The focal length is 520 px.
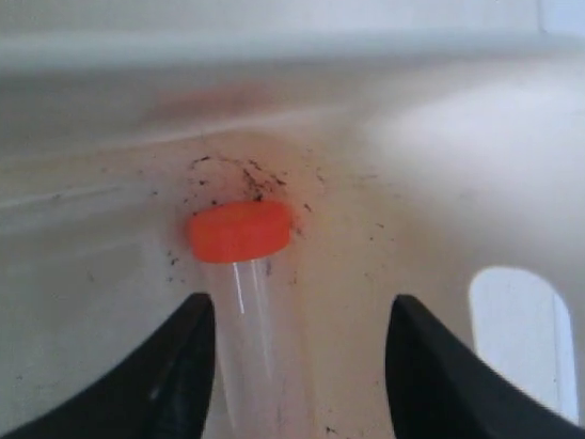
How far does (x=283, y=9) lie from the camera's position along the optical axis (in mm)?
204

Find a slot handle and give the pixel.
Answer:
[514, 332]

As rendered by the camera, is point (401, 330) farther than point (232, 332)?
No

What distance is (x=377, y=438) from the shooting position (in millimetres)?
184

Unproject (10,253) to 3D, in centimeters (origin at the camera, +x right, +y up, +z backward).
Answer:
(-8.0, -1.0, -15.5)

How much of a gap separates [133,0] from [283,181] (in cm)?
7.6

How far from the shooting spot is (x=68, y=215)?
163mm

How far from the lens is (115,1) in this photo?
6.55 inches

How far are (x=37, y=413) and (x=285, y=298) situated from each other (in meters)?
0.089

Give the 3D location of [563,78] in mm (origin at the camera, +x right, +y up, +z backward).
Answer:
(161, 84, -307)

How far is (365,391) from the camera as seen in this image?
0.610ft

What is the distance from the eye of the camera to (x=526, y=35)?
29.9 cm

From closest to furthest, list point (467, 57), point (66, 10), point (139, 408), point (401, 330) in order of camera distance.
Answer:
point (139, 408) < point (401, 330) < point (66, 10) < point (467, 57)

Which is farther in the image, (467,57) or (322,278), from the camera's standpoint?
(467,57)

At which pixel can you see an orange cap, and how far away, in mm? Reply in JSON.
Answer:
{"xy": [238, 231], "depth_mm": 174}

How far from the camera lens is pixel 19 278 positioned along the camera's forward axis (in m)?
0.157

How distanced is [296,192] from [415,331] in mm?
94

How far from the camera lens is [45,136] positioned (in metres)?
0.157
